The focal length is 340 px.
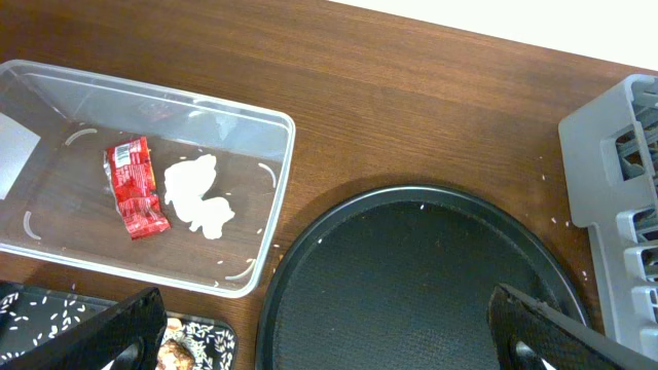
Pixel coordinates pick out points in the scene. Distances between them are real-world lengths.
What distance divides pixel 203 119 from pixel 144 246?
16.0 centimetres

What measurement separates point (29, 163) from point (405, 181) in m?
0.453

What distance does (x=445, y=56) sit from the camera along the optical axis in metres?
0.520

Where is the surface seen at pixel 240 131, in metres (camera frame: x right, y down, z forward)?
(-0.103, -0.062, 0.381)

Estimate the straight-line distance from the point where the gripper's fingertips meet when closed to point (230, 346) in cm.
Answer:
30.2

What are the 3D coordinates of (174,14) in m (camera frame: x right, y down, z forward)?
(-0.242, -0.265, 0.514)

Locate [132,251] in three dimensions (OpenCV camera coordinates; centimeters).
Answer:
(-22.5, 7.5, 37.7)

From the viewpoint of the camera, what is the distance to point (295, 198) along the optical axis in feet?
1.362

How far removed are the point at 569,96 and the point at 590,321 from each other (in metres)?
0.328

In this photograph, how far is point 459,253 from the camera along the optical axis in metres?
0.400

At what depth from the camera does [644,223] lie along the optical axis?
0.347m

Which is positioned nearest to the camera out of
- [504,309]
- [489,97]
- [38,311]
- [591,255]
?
[504,309]

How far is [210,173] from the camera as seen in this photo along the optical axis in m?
0.399

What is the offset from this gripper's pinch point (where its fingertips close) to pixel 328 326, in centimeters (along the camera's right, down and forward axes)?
(-0.1, 11.9, 26.6)

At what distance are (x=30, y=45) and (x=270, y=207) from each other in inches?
16.90

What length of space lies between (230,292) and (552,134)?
48.0cm

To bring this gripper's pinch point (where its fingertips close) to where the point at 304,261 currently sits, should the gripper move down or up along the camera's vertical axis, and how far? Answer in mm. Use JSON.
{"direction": "down", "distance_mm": 54}

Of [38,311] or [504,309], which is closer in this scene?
[504,309]

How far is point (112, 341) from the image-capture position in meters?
0.073

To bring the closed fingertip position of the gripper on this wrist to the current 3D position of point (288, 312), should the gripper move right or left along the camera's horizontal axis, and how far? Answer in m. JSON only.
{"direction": "left", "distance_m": 0.044}

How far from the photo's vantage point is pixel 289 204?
412 mm

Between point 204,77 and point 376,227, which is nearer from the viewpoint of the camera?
point 376,227

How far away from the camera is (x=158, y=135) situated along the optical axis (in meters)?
0.427

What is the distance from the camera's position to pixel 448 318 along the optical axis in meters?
0.372

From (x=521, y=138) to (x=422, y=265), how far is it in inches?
9.65

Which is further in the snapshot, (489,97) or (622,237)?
(489,97)

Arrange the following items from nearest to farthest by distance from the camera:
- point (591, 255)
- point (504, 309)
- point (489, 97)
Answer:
point (504, 309) < point (591, 255) < point (489, 97)
